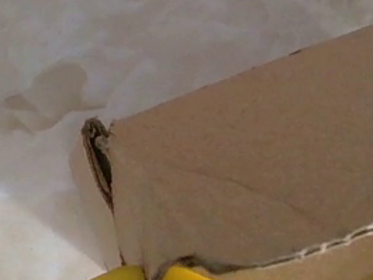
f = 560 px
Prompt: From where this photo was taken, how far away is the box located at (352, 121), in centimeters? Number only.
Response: 10.0

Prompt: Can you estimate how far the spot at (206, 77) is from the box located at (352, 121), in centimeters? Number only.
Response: 17.2

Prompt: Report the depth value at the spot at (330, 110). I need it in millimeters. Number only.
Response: 103

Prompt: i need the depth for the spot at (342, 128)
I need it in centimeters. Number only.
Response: 9.9

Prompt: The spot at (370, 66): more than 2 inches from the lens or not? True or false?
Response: True.

